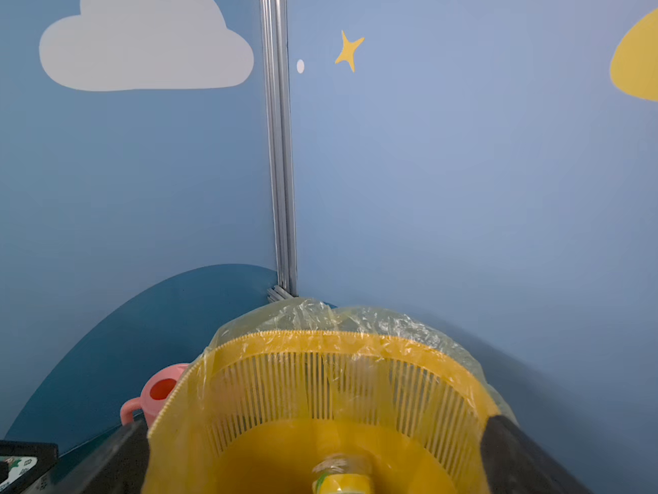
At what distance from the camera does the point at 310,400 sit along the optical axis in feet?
1.095

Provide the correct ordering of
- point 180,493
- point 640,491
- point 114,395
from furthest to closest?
point 114,395 > point 640,491 > point 180,493

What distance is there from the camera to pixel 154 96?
1.608 feet

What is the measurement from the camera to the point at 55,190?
0.443 metres

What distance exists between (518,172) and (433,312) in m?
0.219

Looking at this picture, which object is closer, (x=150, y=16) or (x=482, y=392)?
(x=482, y=392)

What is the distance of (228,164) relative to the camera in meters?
0.596

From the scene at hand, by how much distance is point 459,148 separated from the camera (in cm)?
40.9

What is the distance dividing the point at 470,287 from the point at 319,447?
26.2cm

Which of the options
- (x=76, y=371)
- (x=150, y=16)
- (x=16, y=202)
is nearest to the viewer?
(x=16, y=202)

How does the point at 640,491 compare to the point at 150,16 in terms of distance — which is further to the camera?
the point at 150,16

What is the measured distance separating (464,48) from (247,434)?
0.431m

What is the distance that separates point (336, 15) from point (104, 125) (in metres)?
0.363

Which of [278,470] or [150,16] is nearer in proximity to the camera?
[278,470]

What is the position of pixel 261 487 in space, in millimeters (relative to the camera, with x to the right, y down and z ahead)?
(-69, 229, 342)

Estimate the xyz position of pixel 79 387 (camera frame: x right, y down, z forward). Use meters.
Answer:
(-0.417, 0.219, 0.537)

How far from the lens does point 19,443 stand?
0.242 meters

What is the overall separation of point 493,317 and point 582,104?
23.9cm

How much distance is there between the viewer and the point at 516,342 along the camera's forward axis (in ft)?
1.416

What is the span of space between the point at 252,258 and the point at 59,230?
32.6cm

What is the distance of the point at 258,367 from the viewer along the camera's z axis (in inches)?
12.21

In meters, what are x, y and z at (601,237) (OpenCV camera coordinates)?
(0.251, -0.008, 0.334)

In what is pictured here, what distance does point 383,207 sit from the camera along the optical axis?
1.713 feet
